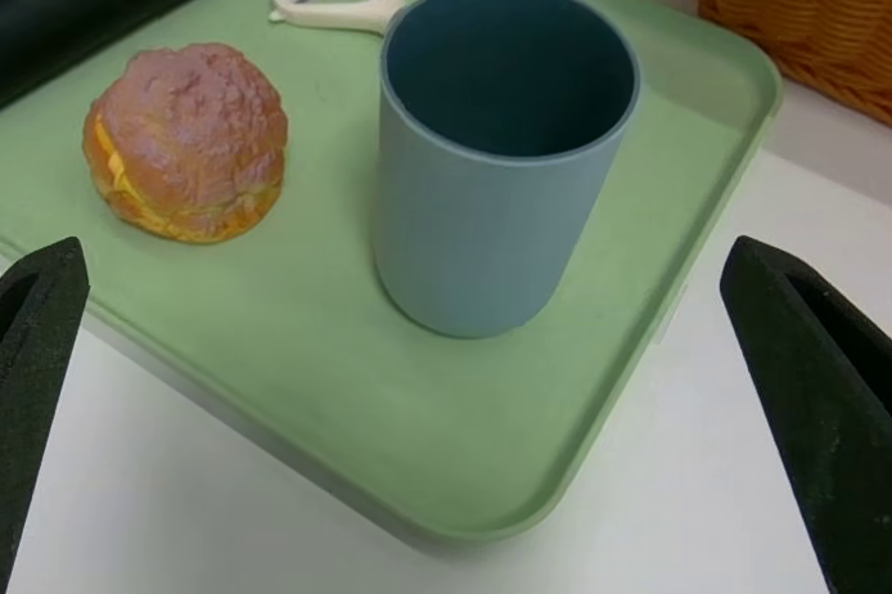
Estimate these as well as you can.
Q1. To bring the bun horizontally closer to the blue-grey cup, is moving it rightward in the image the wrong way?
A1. no

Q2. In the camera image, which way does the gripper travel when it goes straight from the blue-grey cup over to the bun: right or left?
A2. left

